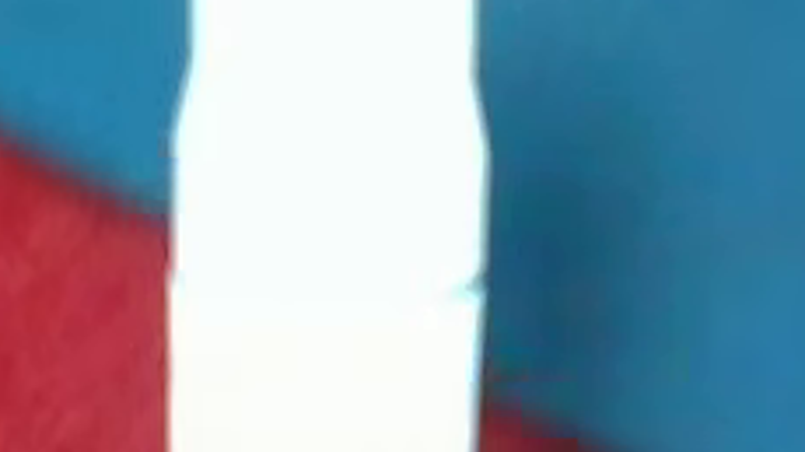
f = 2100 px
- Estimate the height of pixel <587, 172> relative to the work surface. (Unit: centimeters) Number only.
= 1.7
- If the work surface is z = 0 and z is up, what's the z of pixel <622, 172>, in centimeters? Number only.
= 1.7
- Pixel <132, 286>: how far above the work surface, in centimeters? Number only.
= 0.0
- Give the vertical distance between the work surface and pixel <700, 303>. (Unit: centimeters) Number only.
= 1.6
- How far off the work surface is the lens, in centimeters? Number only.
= 21.0
